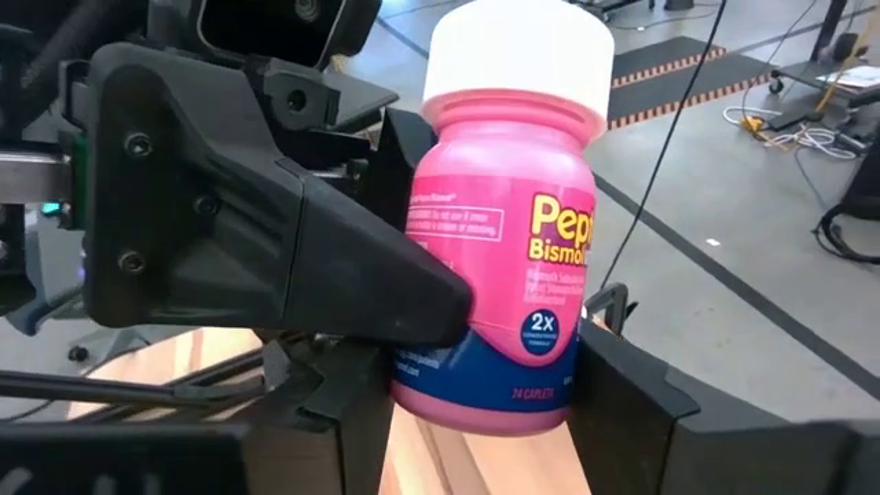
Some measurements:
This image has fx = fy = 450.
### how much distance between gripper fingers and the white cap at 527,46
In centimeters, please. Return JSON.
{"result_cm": 6.2}

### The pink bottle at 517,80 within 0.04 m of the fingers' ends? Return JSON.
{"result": false}

